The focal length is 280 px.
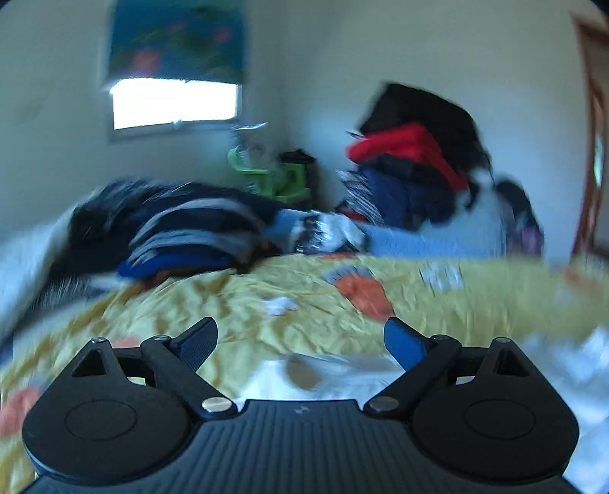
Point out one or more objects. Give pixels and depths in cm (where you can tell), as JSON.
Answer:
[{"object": "blue flowered blind", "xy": [175, 76], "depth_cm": 162.1}, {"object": "crumpled white cloth garment", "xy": [343, 374]}, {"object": "light blue blanket", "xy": [430, 239], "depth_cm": 67.6}, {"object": "bright green plastic stool", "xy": [274, 179], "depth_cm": 203.5}]

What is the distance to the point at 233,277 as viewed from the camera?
507mm

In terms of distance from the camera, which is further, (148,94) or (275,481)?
(148,94)

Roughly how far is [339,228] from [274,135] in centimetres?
213.5

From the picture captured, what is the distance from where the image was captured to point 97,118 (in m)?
1.306

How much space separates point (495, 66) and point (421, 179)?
3.922ft

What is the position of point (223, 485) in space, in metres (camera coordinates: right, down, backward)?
(-0.013, 0.040, -0.036)

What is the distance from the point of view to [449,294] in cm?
46.4

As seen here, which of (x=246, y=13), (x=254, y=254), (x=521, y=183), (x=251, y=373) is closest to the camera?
(x=251, y=373)

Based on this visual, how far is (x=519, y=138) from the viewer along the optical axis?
1391 millimetres

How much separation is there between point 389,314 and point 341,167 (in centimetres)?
217.0

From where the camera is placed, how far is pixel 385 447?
45mm

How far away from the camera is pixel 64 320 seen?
368 mm

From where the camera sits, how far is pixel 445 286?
1.605ft

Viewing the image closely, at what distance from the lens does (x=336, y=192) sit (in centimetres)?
248.3

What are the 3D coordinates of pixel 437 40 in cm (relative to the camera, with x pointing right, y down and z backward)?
(103.4, -158.4, -147.7)

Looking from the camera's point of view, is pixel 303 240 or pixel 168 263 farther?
pixel 303 240

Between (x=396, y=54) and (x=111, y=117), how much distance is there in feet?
6.927
